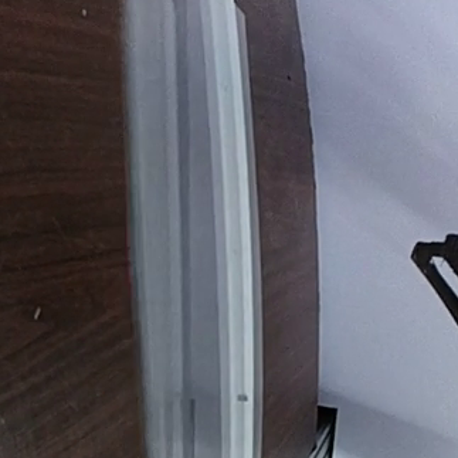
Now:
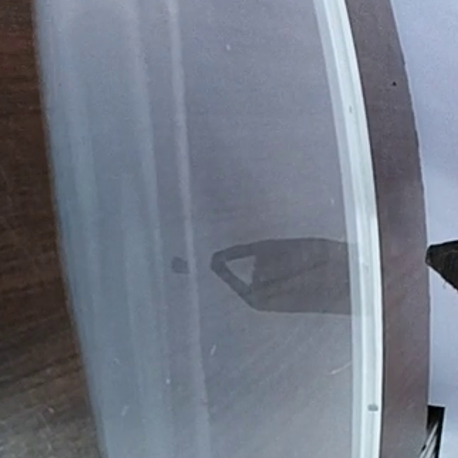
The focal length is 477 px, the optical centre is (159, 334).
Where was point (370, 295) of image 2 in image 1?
[241, 279]
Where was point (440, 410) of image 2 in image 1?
[332, 411]
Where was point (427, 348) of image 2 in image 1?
[315, 346]
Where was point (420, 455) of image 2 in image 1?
[310, 456]
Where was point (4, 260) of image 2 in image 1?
out of view
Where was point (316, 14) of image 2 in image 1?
out of view
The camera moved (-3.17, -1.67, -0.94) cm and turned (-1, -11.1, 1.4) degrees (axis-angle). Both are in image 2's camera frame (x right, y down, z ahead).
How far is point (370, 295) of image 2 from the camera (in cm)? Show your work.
Match in image 1: (241, 279)
Lens distortion: too large to triangulate
Estimated depth ≈ 29.7 cm
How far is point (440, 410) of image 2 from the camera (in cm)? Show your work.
Match in image 1: (332, 411)
Lens distortion: too large to triangulate
Estimated depth ≈ 56.8 cm
